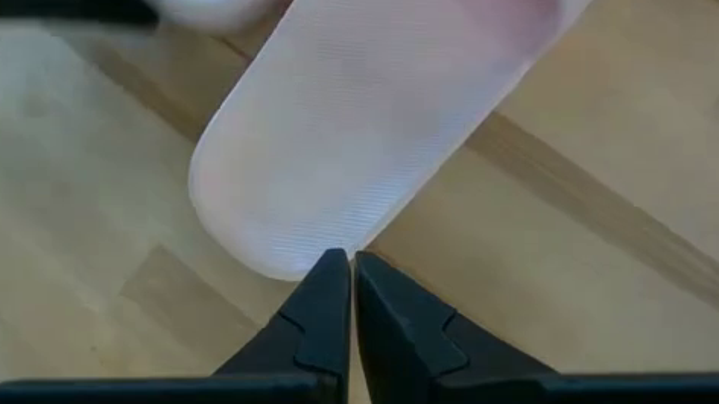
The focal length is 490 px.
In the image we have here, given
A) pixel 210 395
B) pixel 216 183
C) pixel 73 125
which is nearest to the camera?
pixel 210 395

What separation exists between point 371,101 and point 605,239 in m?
0.108

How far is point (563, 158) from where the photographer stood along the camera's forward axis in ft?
0.673

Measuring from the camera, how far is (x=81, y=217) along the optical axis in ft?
0.709

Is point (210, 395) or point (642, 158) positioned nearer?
point (210, 395)

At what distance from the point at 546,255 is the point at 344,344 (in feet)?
0.513

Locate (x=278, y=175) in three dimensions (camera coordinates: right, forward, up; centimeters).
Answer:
(-3.0, 17.9, 1.0)

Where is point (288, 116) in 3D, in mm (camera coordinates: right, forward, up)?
(-26, 179, 31)

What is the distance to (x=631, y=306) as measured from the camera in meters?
0.201

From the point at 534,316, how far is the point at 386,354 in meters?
0.138

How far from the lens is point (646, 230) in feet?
0.663

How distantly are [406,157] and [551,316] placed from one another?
0.088 metres

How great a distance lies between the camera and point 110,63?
0.717ft

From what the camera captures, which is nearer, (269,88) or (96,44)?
(269,88)

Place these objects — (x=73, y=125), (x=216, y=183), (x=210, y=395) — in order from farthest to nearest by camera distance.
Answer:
(x=73, y=125) → (x=216, y=183) → (x=210, y=395)

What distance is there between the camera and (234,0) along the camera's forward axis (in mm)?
192

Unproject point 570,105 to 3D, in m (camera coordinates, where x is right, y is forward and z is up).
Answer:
(0.084, 0.206, 0.039)

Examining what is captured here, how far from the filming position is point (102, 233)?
21.5 centimetres

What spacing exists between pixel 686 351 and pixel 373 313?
16.8 centimetres

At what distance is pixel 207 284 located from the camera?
21.1 centimetres

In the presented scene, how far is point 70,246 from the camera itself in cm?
21.6

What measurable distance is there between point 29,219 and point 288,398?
235mm
